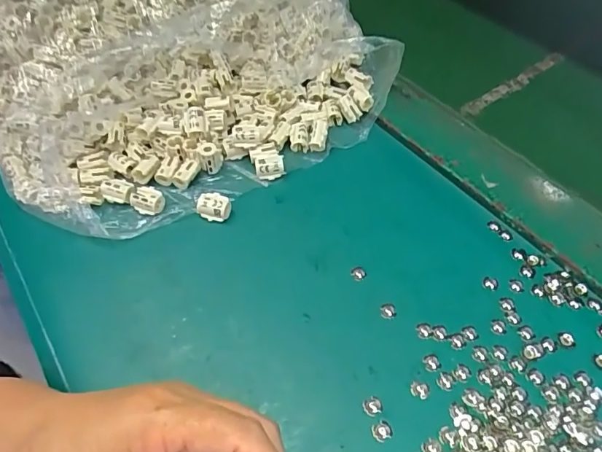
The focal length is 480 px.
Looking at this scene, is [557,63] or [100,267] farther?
[557,63]

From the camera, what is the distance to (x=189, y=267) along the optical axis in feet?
1.08

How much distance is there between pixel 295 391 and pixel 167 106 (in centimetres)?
26.4

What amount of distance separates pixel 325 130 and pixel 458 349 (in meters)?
0.19

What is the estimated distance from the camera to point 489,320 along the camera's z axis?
0.30 meters

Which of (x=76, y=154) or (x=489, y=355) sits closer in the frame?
(x=489, y=355)

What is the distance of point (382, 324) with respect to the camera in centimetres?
29.9

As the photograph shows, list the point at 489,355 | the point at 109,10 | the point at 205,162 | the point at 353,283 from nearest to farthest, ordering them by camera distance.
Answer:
the point at 489,355 < the point at 353,283 < the point at 205,162 < the point at 109,10

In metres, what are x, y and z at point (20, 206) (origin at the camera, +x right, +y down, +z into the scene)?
(-0.211, -0.014, 0.357)

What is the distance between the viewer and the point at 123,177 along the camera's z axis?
37.2 centimetres

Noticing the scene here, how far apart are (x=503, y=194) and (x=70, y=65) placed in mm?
349

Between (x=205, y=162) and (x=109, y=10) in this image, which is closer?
(x=205, y=162)

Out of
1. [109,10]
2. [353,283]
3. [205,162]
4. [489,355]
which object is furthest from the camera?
[109,10]

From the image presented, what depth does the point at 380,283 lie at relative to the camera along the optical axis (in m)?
0.32

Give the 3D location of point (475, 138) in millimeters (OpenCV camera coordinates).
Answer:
(142, -71, 387)

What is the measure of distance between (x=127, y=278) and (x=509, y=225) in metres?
0.27

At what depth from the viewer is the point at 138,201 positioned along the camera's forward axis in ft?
1.15

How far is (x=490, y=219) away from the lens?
34.2cm

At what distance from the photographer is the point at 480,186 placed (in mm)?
352

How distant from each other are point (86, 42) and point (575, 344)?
0.42 meters

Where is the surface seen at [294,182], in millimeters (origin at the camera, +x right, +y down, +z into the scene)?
(-5, -34, 376)

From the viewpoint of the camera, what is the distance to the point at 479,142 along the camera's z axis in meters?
0.39

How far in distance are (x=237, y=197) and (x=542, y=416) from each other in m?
0.24
